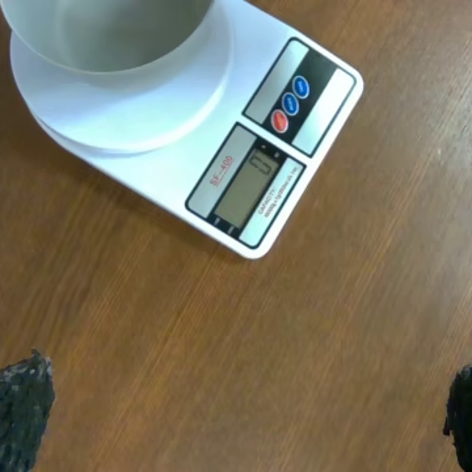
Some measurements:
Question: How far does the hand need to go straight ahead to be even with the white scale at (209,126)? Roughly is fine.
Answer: Approximately 0.21 meters

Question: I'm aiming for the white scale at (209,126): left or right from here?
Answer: Left

